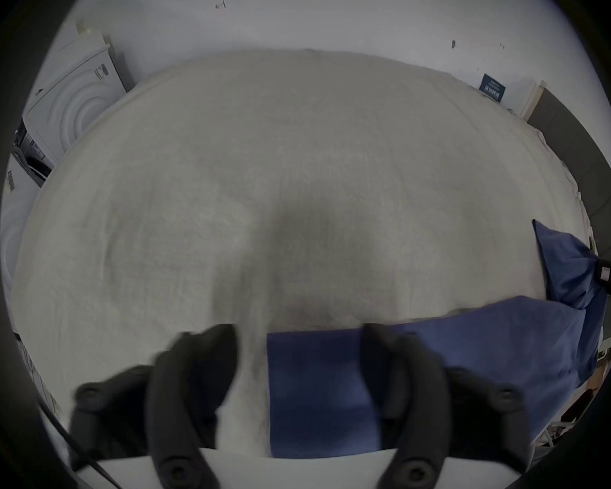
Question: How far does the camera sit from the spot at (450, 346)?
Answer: Approximately 11.1 centimeters.

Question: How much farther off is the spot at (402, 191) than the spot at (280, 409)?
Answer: Approximately 6.9 centimeters.

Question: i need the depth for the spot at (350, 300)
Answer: Approximately 12.9 centimeters.

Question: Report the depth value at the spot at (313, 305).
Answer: Approximately 12.8 centimeters.

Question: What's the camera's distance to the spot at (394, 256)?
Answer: Approximately 14.2 centimeters.

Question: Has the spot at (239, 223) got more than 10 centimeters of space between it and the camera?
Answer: Yes.

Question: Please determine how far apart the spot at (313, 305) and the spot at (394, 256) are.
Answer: Approximately 7.3 centimeters.

